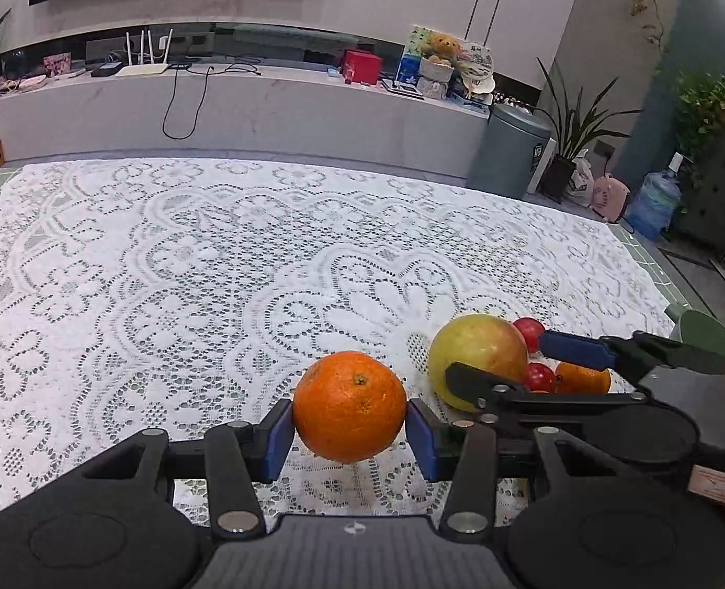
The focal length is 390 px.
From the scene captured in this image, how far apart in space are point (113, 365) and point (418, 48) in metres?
1.722

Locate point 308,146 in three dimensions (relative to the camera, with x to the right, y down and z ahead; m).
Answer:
(-0.210, -0.587, 1.455)

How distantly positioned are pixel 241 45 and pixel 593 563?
1.814m

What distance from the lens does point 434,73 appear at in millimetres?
1455

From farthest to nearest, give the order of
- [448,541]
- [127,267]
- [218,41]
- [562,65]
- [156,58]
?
[562,65]
[218,41]
[156,58]
[127,267]
[448,541]

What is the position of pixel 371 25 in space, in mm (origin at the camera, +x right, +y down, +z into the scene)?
(42, -1148, 1374)

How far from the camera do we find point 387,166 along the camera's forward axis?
1.570 meters

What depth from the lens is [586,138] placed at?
1601 mm

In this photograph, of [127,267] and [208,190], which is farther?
[208,190]

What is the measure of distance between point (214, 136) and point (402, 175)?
766 millimetres

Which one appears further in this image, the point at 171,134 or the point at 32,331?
the point at 171,134

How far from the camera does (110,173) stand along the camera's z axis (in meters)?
0.372

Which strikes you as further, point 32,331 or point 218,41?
point 218,41

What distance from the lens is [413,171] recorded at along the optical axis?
5.239ft

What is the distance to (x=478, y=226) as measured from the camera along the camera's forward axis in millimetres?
442

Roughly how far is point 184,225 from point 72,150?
1.460 meters

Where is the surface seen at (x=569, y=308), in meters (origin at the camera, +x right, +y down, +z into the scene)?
(0.214, 0.012, 0.363)

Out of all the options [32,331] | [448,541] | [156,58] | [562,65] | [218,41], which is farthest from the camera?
[562,65]

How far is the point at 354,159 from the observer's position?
152.9 cm

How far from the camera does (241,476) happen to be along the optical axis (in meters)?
0.074

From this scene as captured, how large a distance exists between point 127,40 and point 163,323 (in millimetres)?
1618

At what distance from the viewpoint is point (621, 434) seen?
0.110 meters

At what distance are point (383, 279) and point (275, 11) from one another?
5.028 ft
